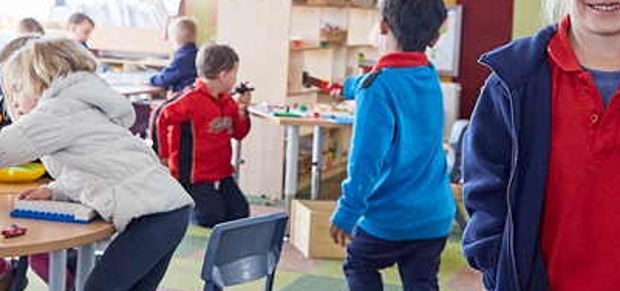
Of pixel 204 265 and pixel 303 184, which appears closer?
pixel 204 265

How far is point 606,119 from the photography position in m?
1.79

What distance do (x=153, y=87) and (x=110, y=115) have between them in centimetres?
436

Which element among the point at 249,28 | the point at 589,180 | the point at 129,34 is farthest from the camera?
the point at 129,34

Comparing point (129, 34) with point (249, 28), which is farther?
point (129, 34)

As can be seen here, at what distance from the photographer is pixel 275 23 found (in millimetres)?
7404

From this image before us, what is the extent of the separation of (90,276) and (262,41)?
4272mm

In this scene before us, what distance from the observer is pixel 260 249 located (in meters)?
3.25

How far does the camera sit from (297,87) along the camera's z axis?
25.2 ft

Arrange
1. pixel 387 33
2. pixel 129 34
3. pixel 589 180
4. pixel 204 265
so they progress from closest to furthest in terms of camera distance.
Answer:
pixel 589 180 → pixel 204 265 → pixel 387 33 → pixel 129 34

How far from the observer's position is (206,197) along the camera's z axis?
600cm

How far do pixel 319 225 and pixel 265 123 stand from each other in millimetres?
1746

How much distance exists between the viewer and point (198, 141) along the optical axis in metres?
5.77

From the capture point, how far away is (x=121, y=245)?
327 centimetres

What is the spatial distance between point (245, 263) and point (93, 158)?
52 centimetres

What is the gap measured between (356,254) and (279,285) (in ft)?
5.25

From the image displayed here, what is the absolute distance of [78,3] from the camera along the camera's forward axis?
32.8 feet

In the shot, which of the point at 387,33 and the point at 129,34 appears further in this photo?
the point at 129,34

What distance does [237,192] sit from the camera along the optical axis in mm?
6107

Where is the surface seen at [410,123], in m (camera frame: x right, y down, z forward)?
(0.31, -0.07, 3.68)

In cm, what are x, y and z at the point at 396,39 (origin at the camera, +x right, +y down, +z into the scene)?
(28, -34, 378)

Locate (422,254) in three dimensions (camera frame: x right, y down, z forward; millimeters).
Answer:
(348, 337, 3689)

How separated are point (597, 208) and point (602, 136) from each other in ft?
0.35
